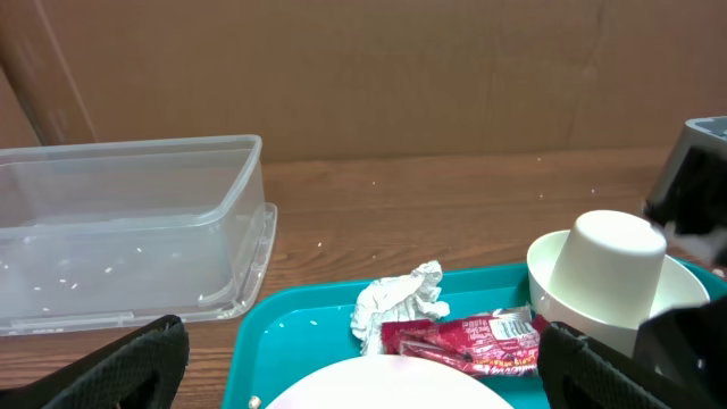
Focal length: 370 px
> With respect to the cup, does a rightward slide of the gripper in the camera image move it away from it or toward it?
toward it
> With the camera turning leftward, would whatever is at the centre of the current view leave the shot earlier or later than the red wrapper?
later
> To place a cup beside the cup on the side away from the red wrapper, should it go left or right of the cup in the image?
right
